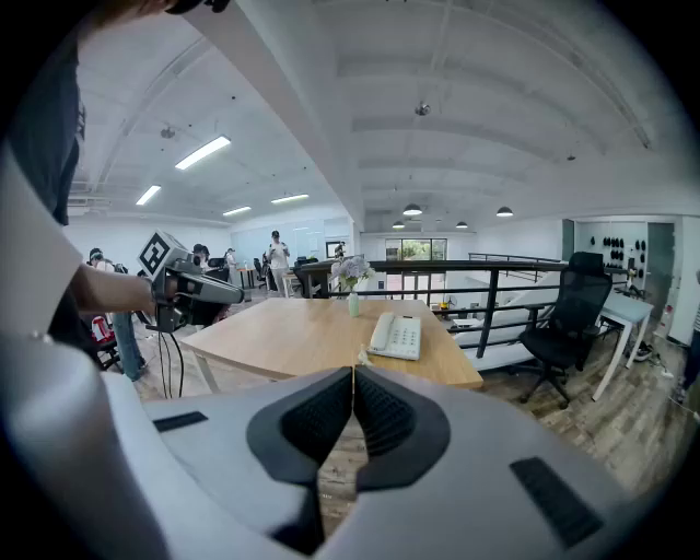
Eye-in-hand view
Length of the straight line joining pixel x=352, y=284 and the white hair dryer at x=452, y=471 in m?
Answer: White hair dryer not found.
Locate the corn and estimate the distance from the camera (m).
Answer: Not visible.
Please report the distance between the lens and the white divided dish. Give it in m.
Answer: Not in the image.
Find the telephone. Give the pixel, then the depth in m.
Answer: x=395, y=335, 0.557 m
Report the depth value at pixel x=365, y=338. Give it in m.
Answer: 0.634
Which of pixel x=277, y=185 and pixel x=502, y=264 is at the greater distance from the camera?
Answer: pixel x=277, y=185
